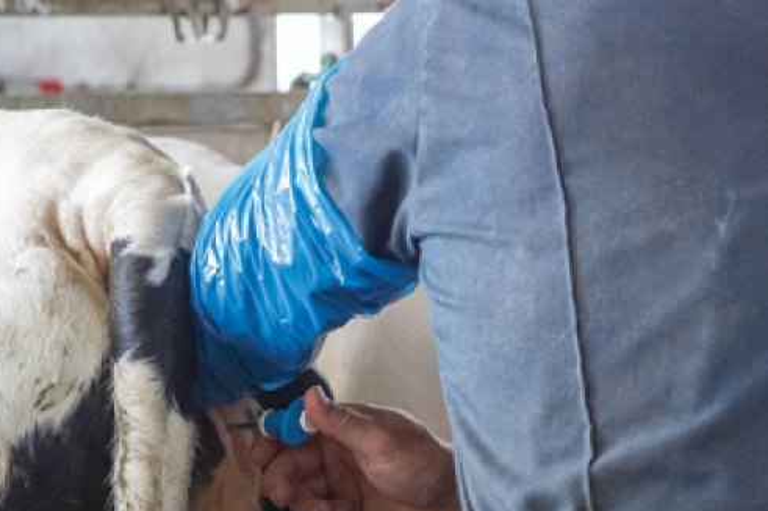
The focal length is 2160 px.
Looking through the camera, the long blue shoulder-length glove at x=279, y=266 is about 186 cm away.
